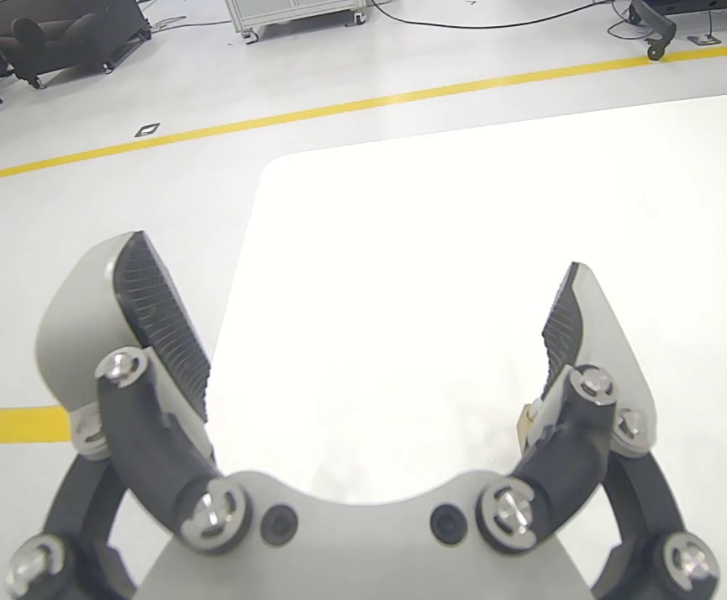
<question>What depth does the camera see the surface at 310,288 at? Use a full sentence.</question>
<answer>The distance between the camera and the surface at 310,288 comes out to 0.336 m.</answer>
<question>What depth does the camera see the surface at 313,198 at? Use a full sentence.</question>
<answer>The distance between the camera and the surface at 313,198 comes out to 0.405 m.</answer>
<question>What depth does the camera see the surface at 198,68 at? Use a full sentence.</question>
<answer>The distance between the camera and the surface at 198,68 comes out to 2.631 m.</answer>
